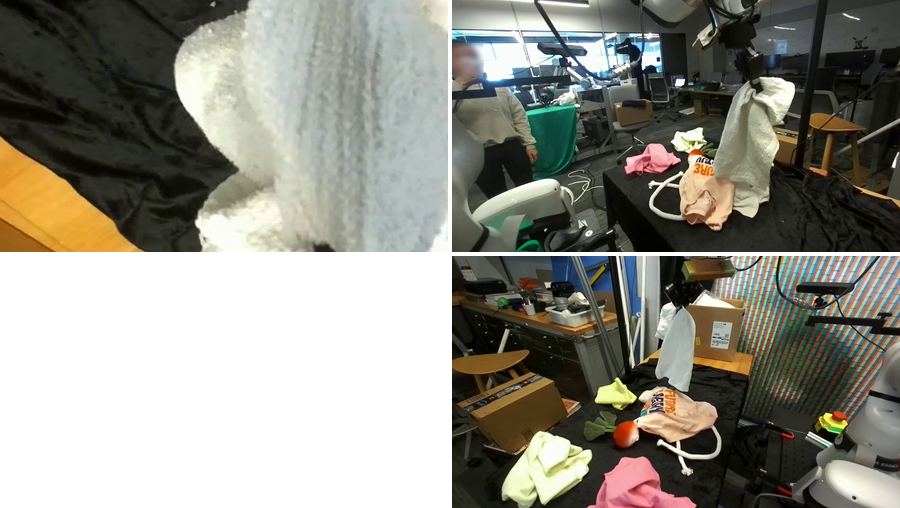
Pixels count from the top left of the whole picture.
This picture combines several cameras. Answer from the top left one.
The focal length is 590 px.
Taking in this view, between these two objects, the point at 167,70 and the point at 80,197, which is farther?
the point at 80,197

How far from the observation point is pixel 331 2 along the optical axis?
0.557 ft

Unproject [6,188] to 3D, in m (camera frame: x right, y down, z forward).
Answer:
(-0.232, 0.068, 0.629)

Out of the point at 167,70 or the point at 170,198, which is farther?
the point at 170,198

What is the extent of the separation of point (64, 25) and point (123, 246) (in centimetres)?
26.8

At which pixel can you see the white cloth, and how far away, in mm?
(355, 122), 156 mm

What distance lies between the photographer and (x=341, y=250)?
0.486 feet

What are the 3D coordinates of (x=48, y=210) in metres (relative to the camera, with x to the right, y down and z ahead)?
(-0.193, 0.093, 0.643)

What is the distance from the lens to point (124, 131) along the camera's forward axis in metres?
0.574

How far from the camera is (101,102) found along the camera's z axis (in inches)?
22.06

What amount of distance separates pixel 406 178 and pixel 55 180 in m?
0.520

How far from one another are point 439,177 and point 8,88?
48.1 cm

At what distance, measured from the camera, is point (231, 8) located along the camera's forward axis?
506 mm

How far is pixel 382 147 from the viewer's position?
15.2 centimetres

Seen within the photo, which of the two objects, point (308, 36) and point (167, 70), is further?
point (167, 70)

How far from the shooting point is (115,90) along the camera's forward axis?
0.552 meters

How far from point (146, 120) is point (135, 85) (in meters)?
0.039

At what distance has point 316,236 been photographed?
0.155m
